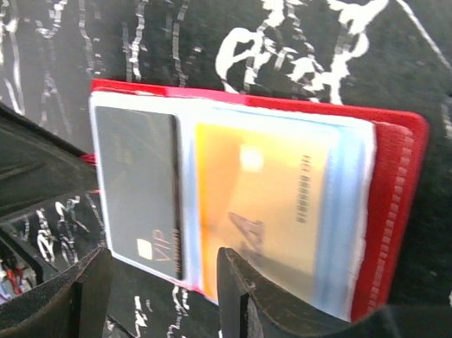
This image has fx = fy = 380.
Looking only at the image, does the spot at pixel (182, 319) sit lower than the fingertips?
Yes.
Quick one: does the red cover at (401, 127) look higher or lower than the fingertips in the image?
In the image, the red cover at (401, 127) appears higher than the fingertips.
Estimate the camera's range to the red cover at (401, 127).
Looking through the camera, the red cover at (401, 127) is about 10.8 cm away.
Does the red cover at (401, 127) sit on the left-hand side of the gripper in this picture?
No.
